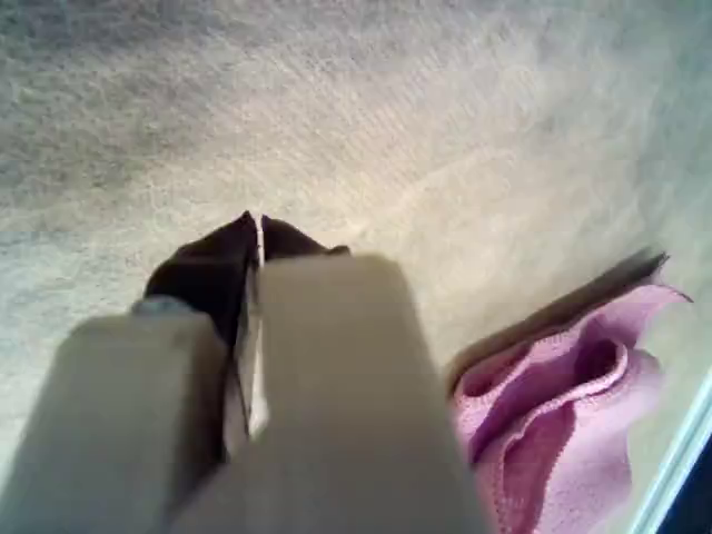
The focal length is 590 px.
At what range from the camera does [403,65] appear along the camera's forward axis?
102 mm

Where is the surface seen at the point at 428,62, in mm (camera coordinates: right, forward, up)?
(18, 106, 39)

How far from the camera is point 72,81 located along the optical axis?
0.07 metres

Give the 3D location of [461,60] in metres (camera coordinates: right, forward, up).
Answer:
(0.025, 0.111, 0.041)

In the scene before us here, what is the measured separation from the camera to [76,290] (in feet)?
0.28

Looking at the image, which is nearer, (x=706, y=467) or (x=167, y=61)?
(x=167, y=61)

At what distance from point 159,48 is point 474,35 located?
6.3cm

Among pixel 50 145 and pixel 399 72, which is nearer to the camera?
pixel 50 145

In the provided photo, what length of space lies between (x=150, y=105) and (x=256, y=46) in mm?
18

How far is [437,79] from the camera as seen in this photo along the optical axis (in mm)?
110

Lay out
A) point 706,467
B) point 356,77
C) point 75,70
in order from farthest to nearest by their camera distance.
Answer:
point 706,467 > point 356,77 > point 75,70

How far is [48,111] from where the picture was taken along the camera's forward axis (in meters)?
0.07

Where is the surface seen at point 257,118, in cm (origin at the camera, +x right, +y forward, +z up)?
(-1.1, 8.9, 2.4)

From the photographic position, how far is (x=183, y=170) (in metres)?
0.09

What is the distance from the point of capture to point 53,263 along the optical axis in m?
0.08

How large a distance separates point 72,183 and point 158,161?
0.47 inches

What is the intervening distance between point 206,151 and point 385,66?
36mm

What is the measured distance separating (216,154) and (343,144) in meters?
0.03

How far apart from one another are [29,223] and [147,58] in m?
0.03

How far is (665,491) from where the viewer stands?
0.59 m

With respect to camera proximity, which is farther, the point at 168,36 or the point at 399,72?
the point at 399,72

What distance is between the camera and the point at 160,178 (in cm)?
8.4

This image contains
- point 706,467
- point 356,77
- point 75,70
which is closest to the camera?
point 75,70
